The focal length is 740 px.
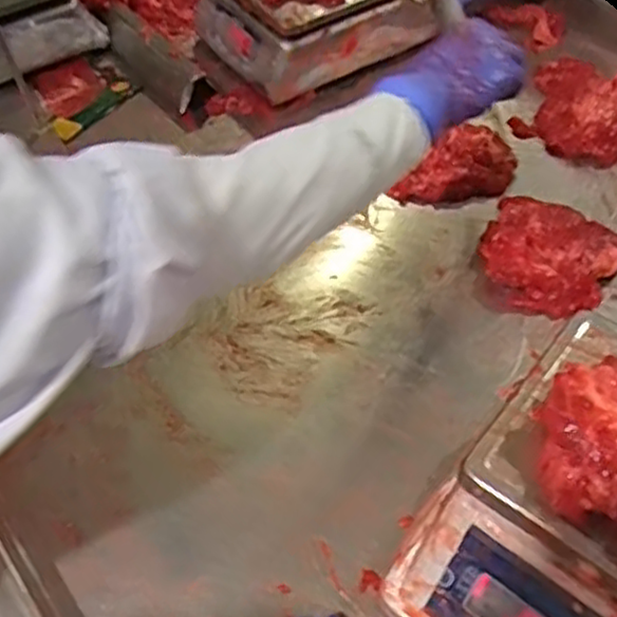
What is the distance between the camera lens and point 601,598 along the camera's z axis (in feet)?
1.422

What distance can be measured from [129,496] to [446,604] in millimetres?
267

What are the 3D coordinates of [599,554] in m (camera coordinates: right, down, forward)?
(0.162, 0.137, 0.425)

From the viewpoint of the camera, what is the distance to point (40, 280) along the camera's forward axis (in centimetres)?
36.3

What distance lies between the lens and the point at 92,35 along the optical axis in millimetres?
998

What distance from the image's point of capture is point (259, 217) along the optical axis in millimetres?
450

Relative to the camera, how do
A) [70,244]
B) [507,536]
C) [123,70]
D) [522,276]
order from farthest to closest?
[123,70] → [522,276] → [507,536] → [70,244]

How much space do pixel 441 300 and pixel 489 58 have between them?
23.9cm

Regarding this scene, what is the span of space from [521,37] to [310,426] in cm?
66.5

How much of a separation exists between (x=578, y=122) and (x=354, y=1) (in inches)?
12.11

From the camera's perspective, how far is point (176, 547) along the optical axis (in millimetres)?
581

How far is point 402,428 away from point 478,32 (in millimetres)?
350

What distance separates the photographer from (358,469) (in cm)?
62.5

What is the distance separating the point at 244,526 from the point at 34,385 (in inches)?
10.32

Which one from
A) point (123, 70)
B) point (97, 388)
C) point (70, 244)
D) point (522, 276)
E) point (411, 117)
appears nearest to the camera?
point (70, 244)

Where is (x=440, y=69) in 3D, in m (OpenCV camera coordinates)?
(0.108, -0.197, 0.602)

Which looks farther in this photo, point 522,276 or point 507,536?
point 522,276

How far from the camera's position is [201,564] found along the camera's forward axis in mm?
572

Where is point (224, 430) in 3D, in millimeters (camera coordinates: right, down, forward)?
(-73, 106, 644)

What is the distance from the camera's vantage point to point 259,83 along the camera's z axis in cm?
91.3

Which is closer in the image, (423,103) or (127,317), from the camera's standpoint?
(127,317)

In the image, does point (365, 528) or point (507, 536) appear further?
point (365, 528)

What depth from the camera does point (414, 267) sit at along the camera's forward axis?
0.770m
